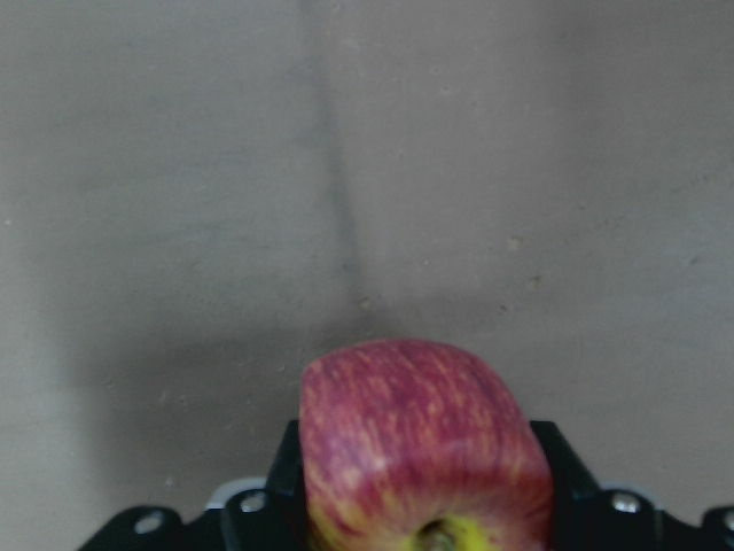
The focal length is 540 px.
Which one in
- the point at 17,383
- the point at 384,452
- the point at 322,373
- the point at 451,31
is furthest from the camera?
the point at 17,383

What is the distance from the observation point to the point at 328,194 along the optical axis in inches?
6.48

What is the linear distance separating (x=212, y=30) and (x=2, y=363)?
12.8 centimetres

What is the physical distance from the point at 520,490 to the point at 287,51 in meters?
0.132

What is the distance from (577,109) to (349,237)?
0.078m

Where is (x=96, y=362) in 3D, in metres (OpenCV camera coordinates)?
(-0.092, 0.029, 0.176)

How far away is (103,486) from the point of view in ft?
0.606

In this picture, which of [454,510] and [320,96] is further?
[320,96]

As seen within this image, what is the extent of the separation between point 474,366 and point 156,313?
105mm

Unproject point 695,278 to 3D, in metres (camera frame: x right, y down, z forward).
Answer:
(0.100, 0.001, 0.168)

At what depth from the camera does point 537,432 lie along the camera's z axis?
130 mm

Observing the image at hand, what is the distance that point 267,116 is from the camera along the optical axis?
0.160 meters

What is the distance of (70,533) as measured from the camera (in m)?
0.189

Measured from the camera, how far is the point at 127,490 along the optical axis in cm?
18.5

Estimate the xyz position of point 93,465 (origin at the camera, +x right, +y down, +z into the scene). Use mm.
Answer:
(-97, 66, 183)

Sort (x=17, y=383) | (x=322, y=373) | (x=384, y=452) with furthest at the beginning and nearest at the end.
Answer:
1. (x=17, y=383)
2. (x=322, y=373)
3. (x=384, y=452)

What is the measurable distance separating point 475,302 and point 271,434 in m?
0.081

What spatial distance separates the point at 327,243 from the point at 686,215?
0.111 meters

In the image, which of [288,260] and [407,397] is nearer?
[407,397]

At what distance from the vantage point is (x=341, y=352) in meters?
0.133

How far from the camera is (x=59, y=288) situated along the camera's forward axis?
0.172 meters

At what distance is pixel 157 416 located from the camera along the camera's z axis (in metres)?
0.179

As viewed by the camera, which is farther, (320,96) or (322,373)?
(320,96)
